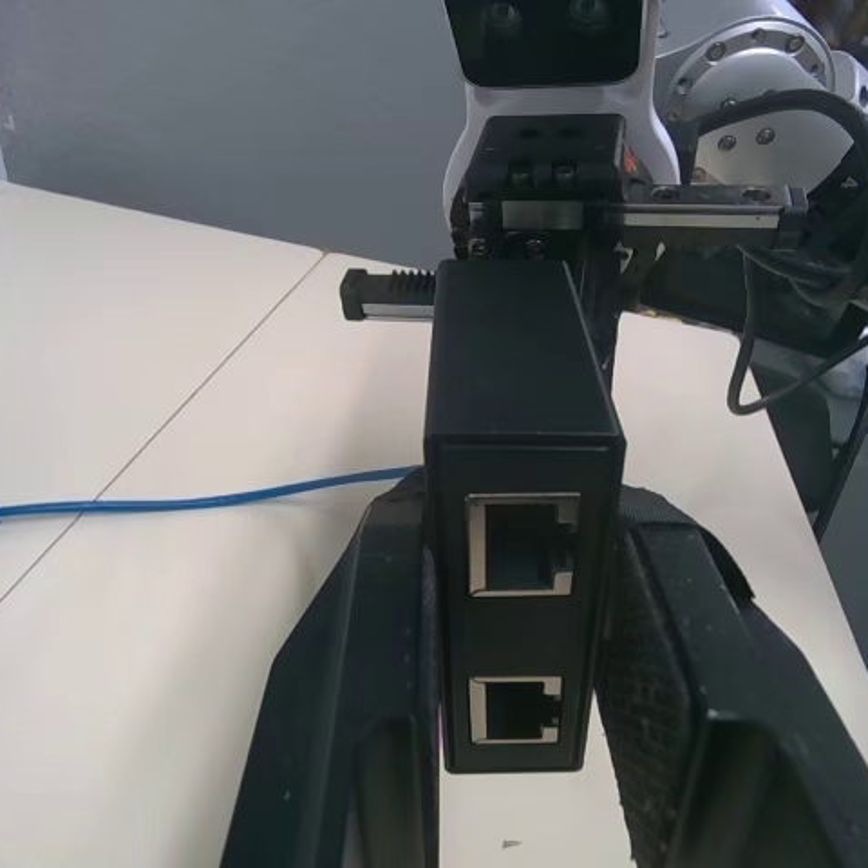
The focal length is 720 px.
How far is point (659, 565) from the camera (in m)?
0.070
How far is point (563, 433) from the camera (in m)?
0.070
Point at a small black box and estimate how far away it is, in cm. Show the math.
Location: (521, 525)
Opposite edges: (427, 516), (613, 516)
Apparent span = 613 - 427 = 186 px
True span: about 1.9 cm
Distance from the camera = focal length * true span / apparent span = 720 * 1.9 / 186 = 7.4 cm
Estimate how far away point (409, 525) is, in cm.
7.9
